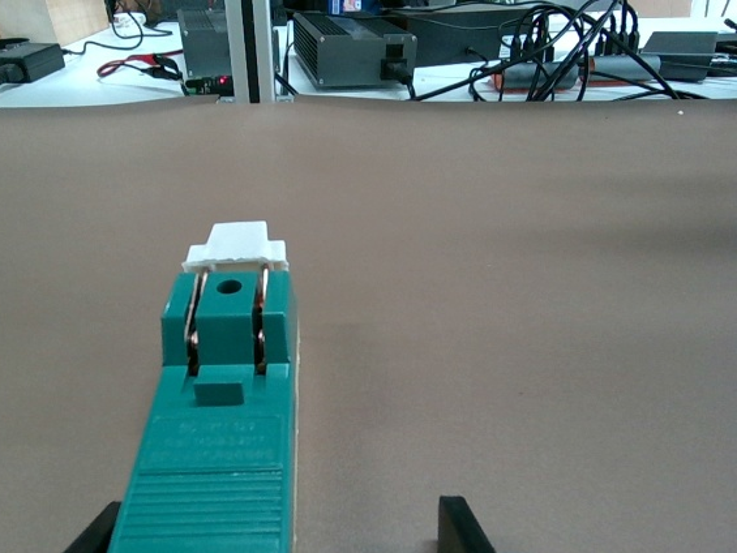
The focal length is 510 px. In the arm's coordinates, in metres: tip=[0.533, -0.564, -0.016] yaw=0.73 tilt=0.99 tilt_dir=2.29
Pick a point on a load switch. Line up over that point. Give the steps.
Load switch: pixel (213, 451)
Where the gripper would land: (291, 509)
Gap right in the picture ~ -0.020 m
Gap up in the picture ~ -0.004 m
Picture right, in the arm's axes = (cos(yaw), sin(yaw)) = (cos(0.73), sin(0.73)) = (0.745, 0.667)
Picture up, in the arm's axes = (-sin(yaw), cos(yaw)) = (-0.667, 0.745)
Move = gap right * picture right + gap up * picture up = -0.020 * (0.745, 0.667) + (-0.004) * (-0.667, 0.745) = (-0.012, -0.016) m
Goal = tip + move = (0.533, -0.564) + (-0.012, -0.016) = (0.521, -0.580) m
Length of the move = sqrt((-0.012)**2 + (-0.016)**2) = 0.02000 m
Lined up before the move (within 0.02 m)? 0.02000 >= 0.02, so no
